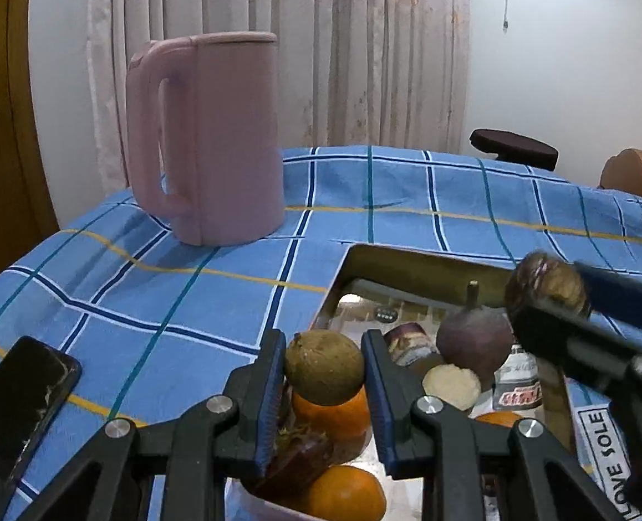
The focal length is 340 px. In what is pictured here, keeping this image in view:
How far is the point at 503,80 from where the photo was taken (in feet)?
6.721

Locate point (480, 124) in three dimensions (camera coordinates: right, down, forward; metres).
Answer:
(1.257, -1.061, 2.312)

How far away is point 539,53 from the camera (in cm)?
177.1

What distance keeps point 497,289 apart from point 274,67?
0.951ft

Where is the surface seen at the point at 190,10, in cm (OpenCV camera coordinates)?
(-35.8, -68.3, 69.6)

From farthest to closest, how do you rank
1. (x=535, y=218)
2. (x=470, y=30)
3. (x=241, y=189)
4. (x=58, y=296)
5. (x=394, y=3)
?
(x=470, y=30) → (x=394, y=3) → (x=535, y=218) → (x=241, y=189) → (x=58, y=296)

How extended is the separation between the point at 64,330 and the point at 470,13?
9.491 ft

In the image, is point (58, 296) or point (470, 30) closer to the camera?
point (58, 296)

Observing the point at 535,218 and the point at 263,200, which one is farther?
the point at 535,218

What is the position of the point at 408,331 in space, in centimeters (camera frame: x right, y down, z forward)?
(5.2, 4.2, 19.6)

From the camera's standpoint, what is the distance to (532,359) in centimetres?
20.0

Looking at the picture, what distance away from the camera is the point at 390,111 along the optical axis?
5.187 feet

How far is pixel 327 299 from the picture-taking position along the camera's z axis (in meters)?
0.209

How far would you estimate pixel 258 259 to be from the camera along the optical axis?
32.2 cm

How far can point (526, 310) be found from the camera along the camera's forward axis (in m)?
0.096

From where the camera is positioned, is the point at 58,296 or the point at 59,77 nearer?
the point at 58,296

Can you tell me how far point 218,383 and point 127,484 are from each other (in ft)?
0.489

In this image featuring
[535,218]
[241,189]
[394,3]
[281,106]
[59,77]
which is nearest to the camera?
[241,189]

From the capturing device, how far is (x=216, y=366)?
20.8 centimetres

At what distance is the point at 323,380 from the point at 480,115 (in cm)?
276.8

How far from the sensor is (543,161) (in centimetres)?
174.0

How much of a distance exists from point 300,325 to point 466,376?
122mm

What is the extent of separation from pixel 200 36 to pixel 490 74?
8.574 ft
